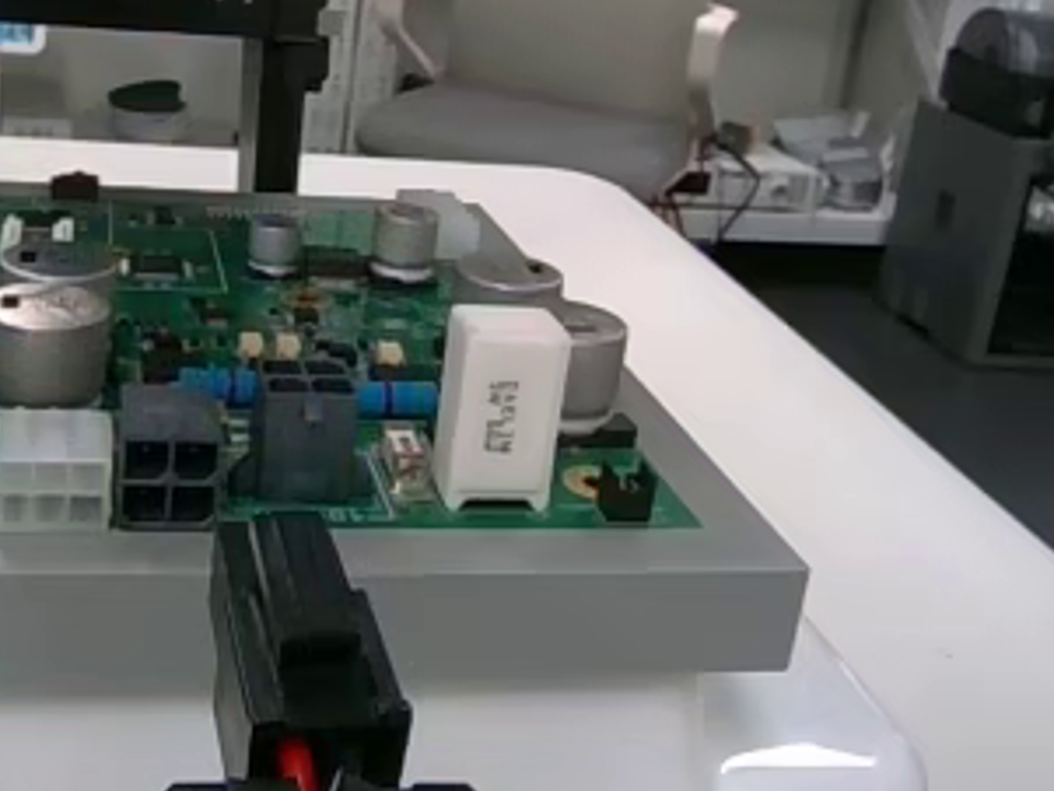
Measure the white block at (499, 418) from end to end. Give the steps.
Real span ≈ 2.5 cm
Edge pixels: (490, 500), (513, 308)
Span in pixels = sqrt((513 - 490)^2 + (500 - 308)^2) = 193 px
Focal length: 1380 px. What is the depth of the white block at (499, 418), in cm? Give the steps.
Depth = focal length * real span / span in pixels = 1380 * 2.5 / 193 = 17.9 cm
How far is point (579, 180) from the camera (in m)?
1.015
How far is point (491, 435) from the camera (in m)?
0.175
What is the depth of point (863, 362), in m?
2.751
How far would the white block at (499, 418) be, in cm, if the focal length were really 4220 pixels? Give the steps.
Depth = focal length * real span / span in pixels = 4220 * 2.5 / 193 = 54.7 cm
